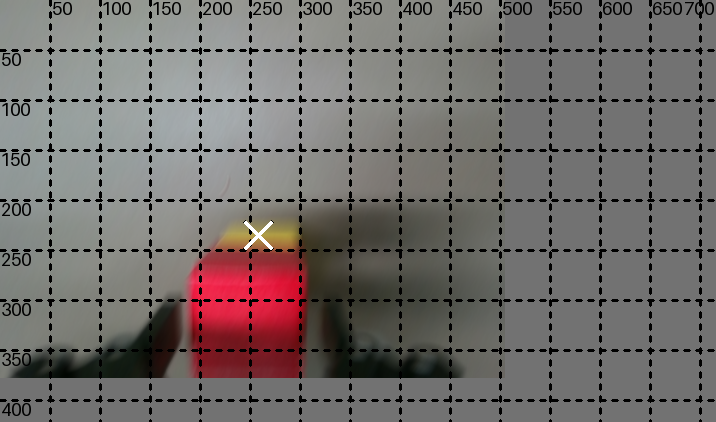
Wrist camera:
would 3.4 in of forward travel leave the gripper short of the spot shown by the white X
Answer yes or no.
no
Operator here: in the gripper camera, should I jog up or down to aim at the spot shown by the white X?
It has to go up to point at the spot shown by the white X.
